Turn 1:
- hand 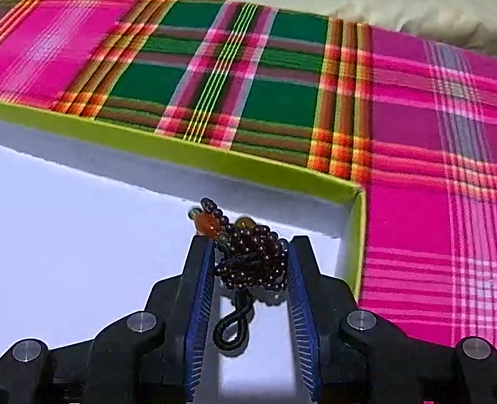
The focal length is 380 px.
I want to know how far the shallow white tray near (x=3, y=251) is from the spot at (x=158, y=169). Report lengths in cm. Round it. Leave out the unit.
8
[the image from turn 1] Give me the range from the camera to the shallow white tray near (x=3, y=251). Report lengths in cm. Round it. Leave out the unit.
14
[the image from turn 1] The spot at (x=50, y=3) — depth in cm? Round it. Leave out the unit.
26
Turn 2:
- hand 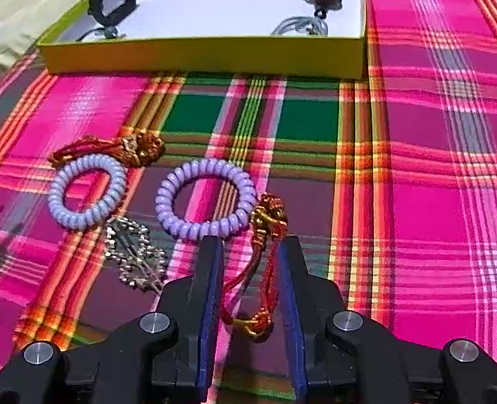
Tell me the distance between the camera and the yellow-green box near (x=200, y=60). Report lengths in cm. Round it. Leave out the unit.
26
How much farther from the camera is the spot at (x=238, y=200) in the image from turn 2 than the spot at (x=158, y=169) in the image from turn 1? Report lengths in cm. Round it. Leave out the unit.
5
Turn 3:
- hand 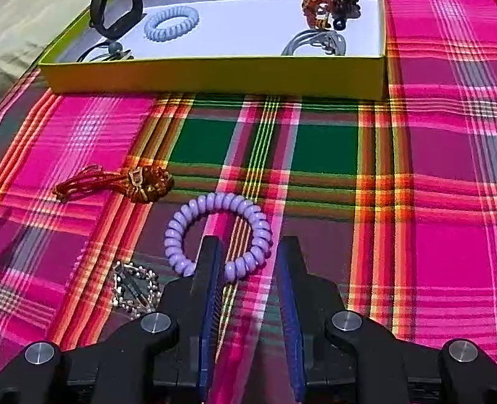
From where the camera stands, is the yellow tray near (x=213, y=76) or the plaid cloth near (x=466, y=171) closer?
plaid cloth
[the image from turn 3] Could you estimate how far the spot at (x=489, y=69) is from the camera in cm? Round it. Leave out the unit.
22
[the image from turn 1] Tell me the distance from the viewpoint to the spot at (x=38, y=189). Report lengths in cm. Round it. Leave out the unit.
16
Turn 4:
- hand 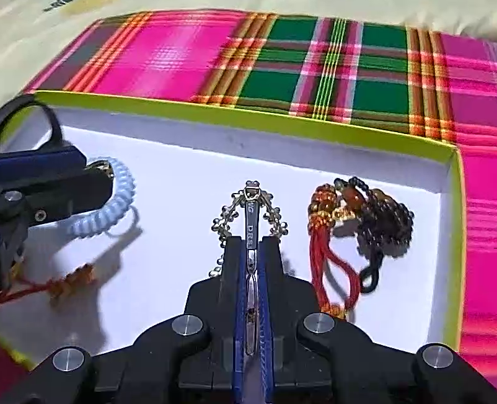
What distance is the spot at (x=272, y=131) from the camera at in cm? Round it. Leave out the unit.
20
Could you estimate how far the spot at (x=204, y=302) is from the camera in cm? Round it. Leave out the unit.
9
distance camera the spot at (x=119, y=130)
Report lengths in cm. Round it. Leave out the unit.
24
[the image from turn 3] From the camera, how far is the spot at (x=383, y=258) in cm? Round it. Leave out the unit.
17
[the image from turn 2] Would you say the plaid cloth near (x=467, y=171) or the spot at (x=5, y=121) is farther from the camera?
spot at (x=5, y=121)
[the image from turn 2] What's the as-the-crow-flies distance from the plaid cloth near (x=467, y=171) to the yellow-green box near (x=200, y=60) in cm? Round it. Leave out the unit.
19
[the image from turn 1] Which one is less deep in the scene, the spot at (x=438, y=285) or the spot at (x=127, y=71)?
spot at (x=438, y=285)
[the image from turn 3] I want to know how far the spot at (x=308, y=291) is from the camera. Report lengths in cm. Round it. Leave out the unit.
10
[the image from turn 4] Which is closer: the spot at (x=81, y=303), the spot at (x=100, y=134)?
spot at (x=81, y=303)
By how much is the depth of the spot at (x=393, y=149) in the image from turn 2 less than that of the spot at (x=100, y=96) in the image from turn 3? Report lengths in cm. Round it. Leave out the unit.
8
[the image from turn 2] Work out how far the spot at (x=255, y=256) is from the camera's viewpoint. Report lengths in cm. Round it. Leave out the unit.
18
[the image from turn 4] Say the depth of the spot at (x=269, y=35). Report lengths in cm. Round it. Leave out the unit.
29
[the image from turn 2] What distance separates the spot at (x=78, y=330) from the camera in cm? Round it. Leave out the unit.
17
